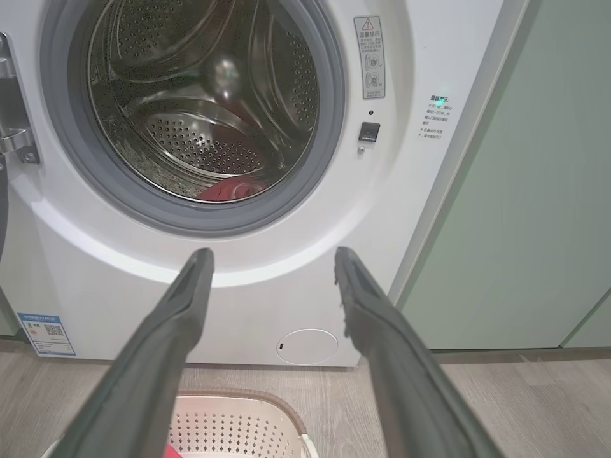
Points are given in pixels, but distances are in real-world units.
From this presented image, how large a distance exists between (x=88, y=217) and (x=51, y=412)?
364 millimetres

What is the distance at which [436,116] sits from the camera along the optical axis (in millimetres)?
354

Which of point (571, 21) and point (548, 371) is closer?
point (571, 21)

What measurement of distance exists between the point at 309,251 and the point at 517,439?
21.41 inches

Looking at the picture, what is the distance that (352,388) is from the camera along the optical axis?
626 millimetres

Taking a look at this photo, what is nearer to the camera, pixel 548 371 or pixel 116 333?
pixel 116 333

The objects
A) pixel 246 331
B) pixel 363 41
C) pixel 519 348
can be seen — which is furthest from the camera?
pixel 519 348

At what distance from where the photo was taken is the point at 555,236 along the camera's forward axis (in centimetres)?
49.7

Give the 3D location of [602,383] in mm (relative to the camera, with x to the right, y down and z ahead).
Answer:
(686, 358, 741)

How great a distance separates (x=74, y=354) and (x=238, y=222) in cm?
41.9

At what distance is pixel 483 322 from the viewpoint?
604 millimetres

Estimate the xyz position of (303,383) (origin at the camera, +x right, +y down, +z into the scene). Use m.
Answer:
(-0.003, 0.300, 0.619)

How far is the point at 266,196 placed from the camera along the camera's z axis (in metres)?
0.425

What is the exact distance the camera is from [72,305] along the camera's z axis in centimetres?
46.8

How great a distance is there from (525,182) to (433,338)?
13.02 inches

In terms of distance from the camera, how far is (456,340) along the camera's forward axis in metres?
0.626

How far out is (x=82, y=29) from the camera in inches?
11.23

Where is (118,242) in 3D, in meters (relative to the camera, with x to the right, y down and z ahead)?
(-0.264, 0.019, 0.427)

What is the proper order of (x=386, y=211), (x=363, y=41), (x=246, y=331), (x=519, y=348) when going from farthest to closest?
(x=519, y=348)
(x=246, y=331)
(x=386, y=211)
(x=363, y=41)

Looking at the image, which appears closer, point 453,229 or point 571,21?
point 571,21

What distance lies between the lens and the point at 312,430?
549 millimetres

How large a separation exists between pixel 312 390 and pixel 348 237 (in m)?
0.345

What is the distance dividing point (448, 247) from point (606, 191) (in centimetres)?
23.7
